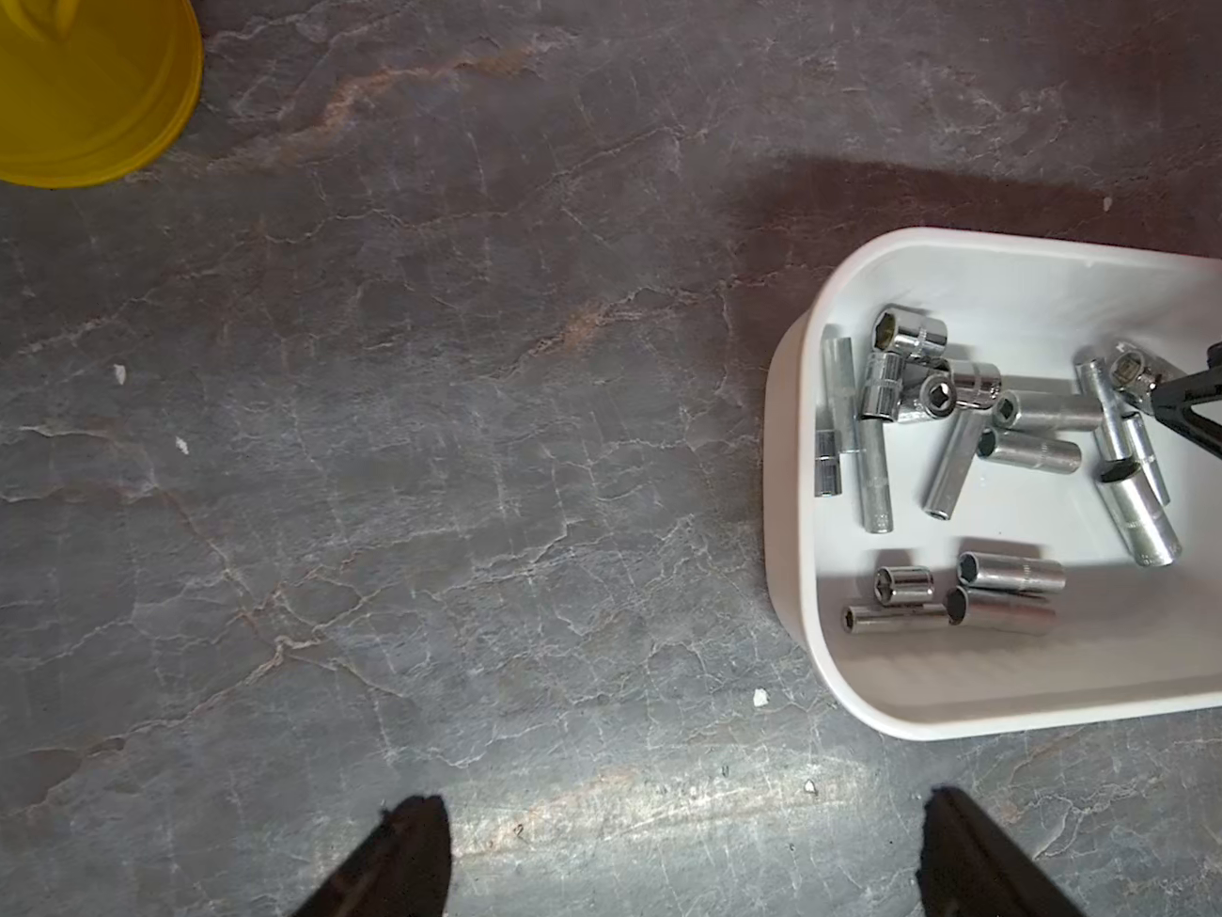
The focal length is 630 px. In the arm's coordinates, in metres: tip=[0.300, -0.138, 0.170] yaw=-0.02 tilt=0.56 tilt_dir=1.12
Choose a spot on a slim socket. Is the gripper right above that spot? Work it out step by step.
Slim socket: pixel (1131, 501)
Spot straight below the gripper: (579, 615)
Offset right in the picture ≈ 0.260 m
Offset up in the picture ≈ 0.040 m
Picture right, in the arm's axes = (cos(yaw), sin(yaw)) = (cos(-0.02), sin(-0.02)) = (1.000, -0.020)
Picture up, in the arm's axes = (-sin(yaw), cos(yaw)) = (0.020, 1.000)
Move = offset right × picture right + offset up × picture up = 0.260 × (1.000, -0.020) + 0.040 × (0.020, 1.000) = (0.261, 0.035) m
New position = tip + move = (0.300, -0.138) + (0.261, 0.035) = (0.561, -0.103) m
Distance to move = √(0.261² + 0.035²) = 0.263 m
Lined up (within 0.02 m)? 0.263 ≥ 0.02, so no
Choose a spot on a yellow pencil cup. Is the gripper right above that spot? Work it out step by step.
Yellow pencil cup: pixel (8, 27)
Spot straight below the gripper: (579, 615)
Offset right in the picture ≈ -0.144 m
Offset up in the picture ≈ 0.151 m
Picture right, in the arm's axes = (cos(yaw), sin(yaw)) = (cos(-0.02), sin(-0.02)) = (1.000, -0.020)
Picture up, in the arm's axes = (-sin(yaw), cos(yaw)) = (0.020, 1.000)
Move = offset right × picture right + offset up × picture up = -0.144 × (1.000, -0.020) + 0.151 × (0.020, 1.000) = (-0.141, 0.154) m
New position = tip + move = (0.300, -0.138) + (-0.141, 0.154) = (0.159, 0.016) m
Distance to move = √((-0.141)² + 0.154²) = 0.209 m
Lined up (within 0.02 m)? 0.209 ≥ 0.02, so no
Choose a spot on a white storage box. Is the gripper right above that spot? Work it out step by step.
White storage box: pixel (1206, 630)
Spot straight below the gripper: (579, 615)
Offset right in the picture ≈ 0.289 m
Offset up in the picture ≈ -0.016 m
Picture right, in the arm's axes = (cos(yaw), sin(yaw)) = (cos(-0.02), sin(-0.02)) = (1.000, -0.020)
Picture up, in the arm's axes = (-sin(yaw), cos(yaw)) = (0.020, 1.000)
Move = offset right × picture right + offset up × picture up = 0.289 × (1.000, -0.020) + (-0.016) × (0.020, 1.000) = (0.289, -0.022) m
New position = tip + move = (0.300, -0.138) + (0.289, -0.022) = (0.589, -0.160) m
Distance to move = √(0.289² + (-0.022)²) = 0.290 m
Lined up (within 0.02 m)? 0.290 ≥ 0.02, so no
